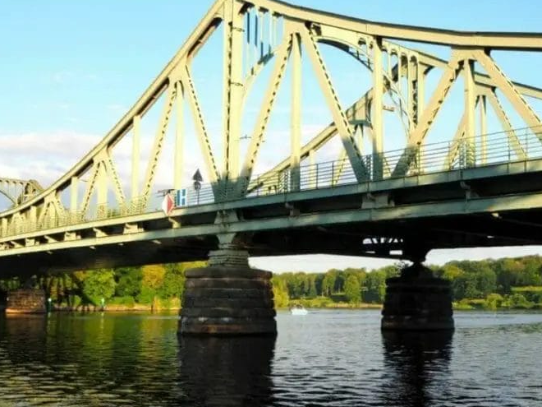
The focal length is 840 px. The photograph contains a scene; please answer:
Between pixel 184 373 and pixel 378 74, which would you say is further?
pixel 378 74

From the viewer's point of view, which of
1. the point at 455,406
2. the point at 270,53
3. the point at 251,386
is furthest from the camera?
the point at 270,53

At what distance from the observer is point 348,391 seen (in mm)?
29929

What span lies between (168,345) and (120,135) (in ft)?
100

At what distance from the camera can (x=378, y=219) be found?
4133 centimetres

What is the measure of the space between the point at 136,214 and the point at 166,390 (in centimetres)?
3342

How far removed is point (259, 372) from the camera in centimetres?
3579

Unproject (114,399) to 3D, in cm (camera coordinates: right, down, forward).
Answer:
(-508, 635, 2755)

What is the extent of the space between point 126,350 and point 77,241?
24.6m

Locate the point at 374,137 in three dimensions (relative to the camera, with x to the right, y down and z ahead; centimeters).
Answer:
(541, -343, 4351)

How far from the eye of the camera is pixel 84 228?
69548mm

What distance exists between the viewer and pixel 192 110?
199 feet

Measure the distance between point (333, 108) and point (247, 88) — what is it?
13.8 meters

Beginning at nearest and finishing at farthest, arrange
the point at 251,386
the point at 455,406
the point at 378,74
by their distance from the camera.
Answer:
the point at 455,406, the point at 251,386, the point at 378,74

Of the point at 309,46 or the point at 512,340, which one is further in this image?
the point at 512,340

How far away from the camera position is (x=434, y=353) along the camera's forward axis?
47.0 meters

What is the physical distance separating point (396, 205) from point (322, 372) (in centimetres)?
941

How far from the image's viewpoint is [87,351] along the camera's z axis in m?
49.3

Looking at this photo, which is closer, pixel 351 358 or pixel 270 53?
pixel 351 358

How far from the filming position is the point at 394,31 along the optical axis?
44.0 m

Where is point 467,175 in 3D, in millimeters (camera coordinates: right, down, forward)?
(8403, -1193, 35561)

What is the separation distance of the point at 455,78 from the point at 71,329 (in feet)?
167

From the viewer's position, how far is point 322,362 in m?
42.8
